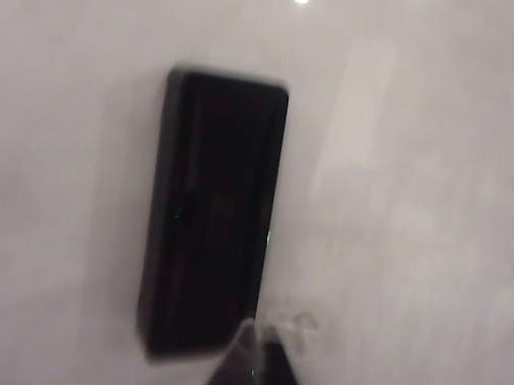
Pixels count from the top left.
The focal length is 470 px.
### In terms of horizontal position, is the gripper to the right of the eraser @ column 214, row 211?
Yep.

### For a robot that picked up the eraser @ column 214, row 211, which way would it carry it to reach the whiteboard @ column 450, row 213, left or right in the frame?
right

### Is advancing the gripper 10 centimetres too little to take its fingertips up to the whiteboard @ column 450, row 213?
Yep.

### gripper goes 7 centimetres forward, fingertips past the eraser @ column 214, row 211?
Nope.

